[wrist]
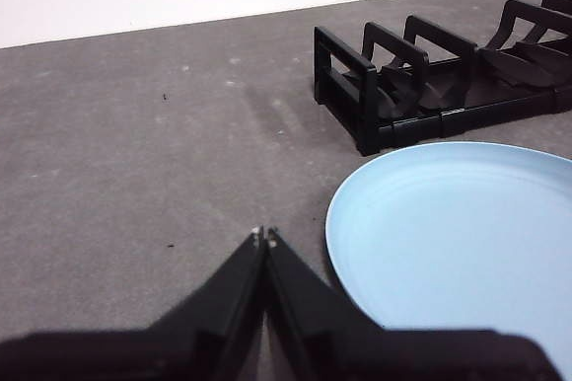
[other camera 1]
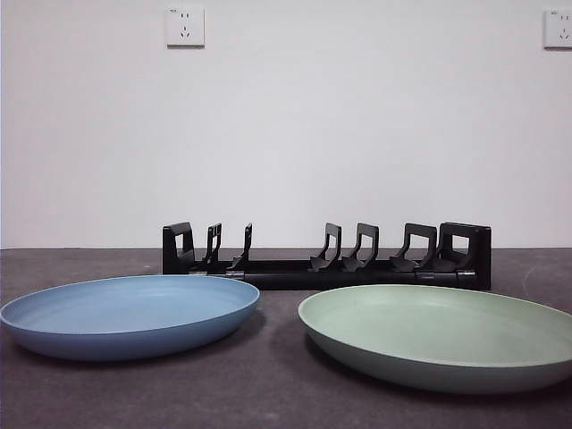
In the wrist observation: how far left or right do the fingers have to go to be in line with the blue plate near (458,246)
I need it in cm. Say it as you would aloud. Right by twelve centimetres
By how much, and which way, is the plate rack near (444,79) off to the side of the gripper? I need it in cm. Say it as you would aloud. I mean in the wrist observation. Right by nineteen centimetres
